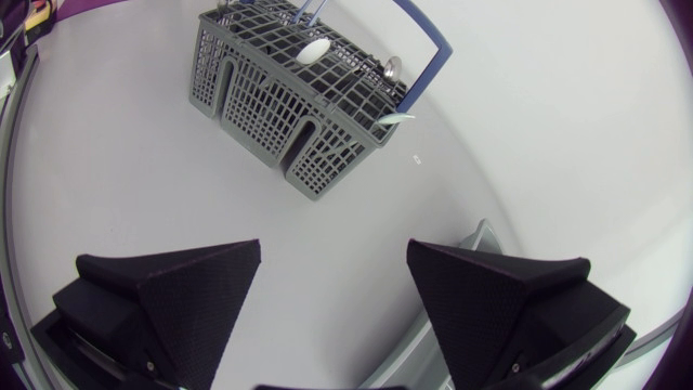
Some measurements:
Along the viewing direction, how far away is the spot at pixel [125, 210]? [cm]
That's 16.7 cm.
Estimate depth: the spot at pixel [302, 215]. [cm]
26.8 cm from the camera.
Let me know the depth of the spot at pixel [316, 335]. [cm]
That's 20.8 cm.
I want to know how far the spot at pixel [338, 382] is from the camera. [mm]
189 mm.
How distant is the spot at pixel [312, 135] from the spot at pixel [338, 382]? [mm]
Close to 247 mm.
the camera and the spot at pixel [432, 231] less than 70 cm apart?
Yes
